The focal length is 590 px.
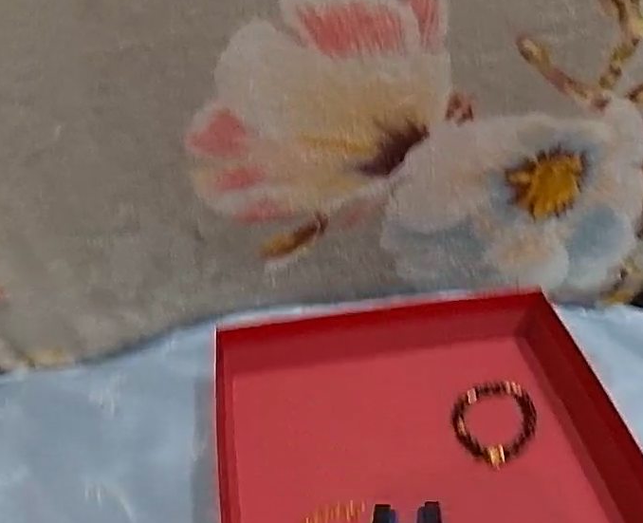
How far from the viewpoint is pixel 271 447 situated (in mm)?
374

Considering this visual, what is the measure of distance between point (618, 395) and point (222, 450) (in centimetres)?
29.5

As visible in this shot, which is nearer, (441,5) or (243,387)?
(441,5)

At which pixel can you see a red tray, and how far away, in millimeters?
[606, 418], 330 millimeters

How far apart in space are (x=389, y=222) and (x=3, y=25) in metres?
0.32

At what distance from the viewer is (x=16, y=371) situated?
48.2cm

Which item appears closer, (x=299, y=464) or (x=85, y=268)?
(x=299, y=464)

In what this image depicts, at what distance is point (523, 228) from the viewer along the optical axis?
0.45 meters

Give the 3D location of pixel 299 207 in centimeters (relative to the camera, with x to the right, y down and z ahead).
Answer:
(-1.7, -4.0, 43.2)

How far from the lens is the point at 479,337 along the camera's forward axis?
44.2 centimetres

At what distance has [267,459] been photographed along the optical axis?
14.40 inches

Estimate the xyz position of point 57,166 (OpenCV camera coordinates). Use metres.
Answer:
(-0.190, -0.074, 0.388)

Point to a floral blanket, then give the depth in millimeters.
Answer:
(407, 38), 357 millimeters

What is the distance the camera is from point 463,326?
433 mm

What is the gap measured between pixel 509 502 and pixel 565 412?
0.09 meters

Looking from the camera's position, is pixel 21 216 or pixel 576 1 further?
pixel 21 216

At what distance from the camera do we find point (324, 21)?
0.35 m

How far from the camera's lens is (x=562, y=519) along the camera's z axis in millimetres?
310

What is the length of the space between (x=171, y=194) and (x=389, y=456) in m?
0.24

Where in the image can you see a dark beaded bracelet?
[494, 424]
